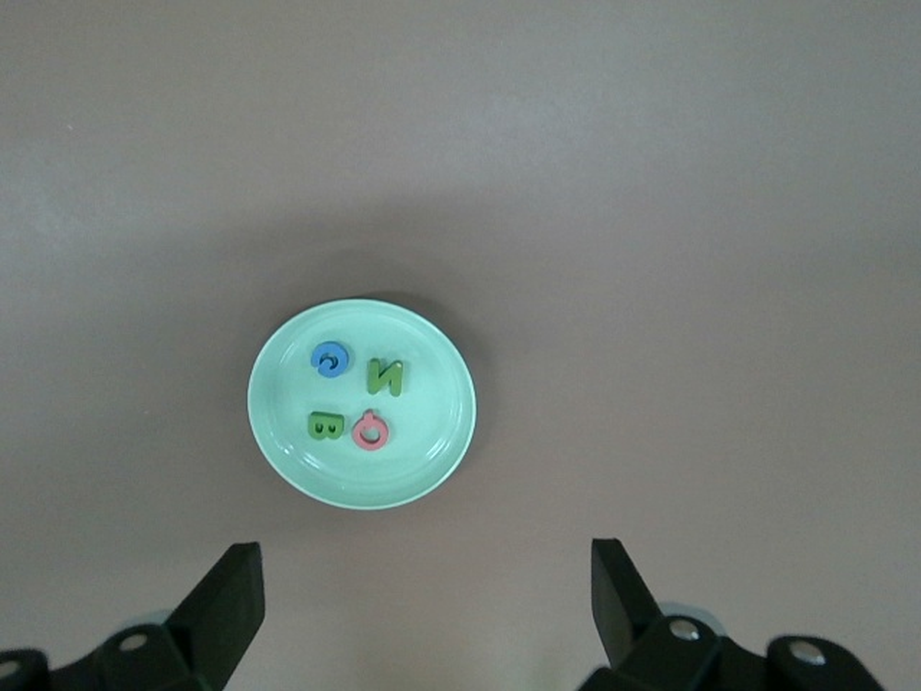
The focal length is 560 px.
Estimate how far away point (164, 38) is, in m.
0.419
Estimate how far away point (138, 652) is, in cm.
10.0
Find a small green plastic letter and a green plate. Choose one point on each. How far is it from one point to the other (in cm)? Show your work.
Small green plastic letter: pixel (392, 375), depth ~ 49.4 cm
Green plate: pixel (363, 399), depth ~ 50.5 cm
Offset in the image plane ~ 3.6 cm
Depth offset = 50.5 - 49.4 = 1.1 cm
Straight-line distance = sqrt(offset in the image plane**2 + depth offset**2) = sqrt(3.6**2 + 1.1**2) = 3.8 cm
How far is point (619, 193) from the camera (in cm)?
46.0
